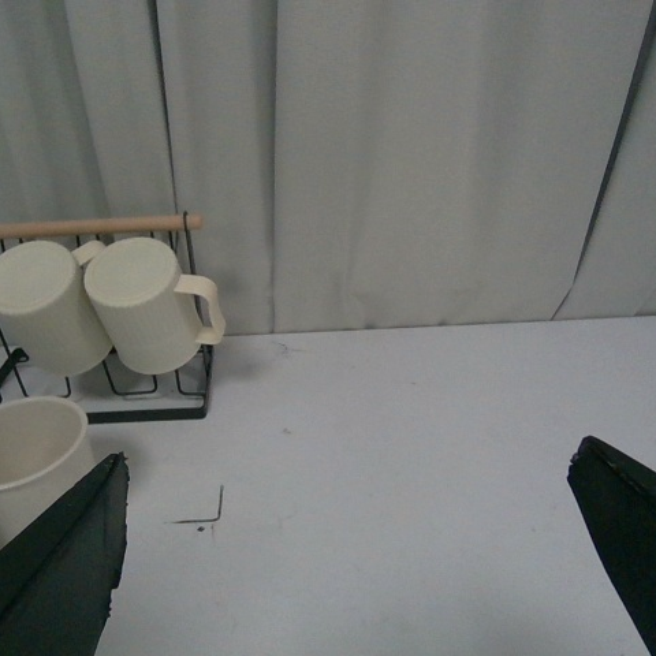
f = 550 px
the cup at x=138, y=287 real width - 8.1 cm
true length of the cup at x=138, y=287 - 11.6 cm
estimated depth of the small white mug at x=32, y=286 - 41.6 cm
depth at the cup at x=138, y=287 - 41.8 cm
